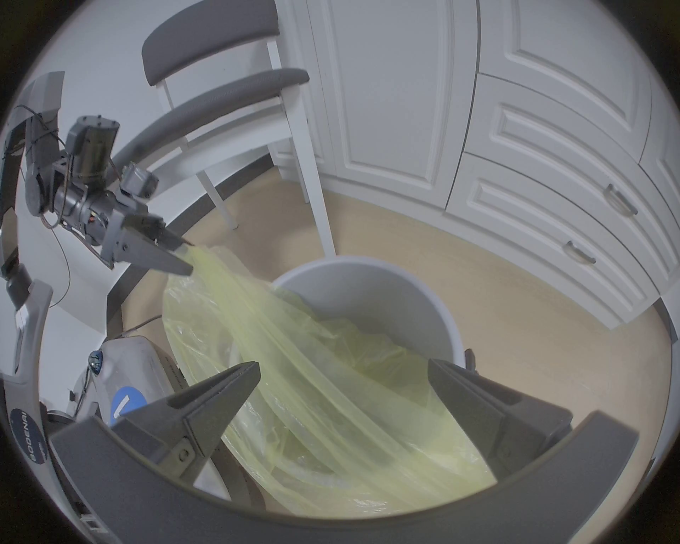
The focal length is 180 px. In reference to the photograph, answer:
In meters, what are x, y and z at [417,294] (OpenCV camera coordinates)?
(0.086, 0.024, 0.192)

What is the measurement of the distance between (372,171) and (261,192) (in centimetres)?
58.4

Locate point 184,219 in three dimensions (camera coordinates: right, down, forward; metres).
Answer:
(-0.780, -0.264, 0.730)

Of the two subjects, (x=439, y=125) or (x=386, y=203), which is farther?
(x=386, y=203)

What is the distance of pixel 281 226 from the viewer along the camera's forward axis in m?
0.651

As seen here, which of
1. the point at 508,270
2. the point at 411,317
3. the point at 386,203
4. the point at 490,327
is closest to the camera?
the point at 411,317

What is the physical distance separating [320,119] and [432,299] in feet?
2.040

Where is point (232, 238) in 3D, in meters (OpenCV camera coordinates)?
(-0.425, -0.135, 0.657)

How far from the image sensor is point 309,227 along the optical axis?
2.054ft

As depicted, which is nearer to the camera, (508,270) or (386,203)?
(508,270)

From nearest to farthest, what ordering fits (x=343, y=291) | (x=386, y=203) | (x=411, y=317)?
(x=411, y=317), (x=343, y=291), (x=386, y=203)

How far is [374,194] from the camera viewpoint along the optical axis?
0.618 meters

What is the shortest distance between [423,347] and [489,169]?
42.3 centimetres

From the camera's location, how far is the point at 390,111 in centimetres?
35.9

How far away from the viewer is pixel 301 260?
54.4 cm

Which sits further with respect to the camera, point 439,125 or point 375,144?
point 375,144

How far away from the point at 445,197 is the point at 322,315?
454 millimetres

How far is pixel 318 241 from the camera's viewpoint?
1.915 feet

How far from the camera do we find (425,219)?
0.557 metres

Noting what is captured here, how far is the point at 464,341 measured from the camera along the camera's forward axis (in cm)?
35.2

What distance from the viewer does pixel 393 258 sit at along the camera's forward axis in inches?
19.97

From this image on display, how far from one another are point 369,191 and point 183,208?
88.5 centimetres

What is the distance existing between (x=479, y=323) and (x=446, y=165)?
0.393 meters
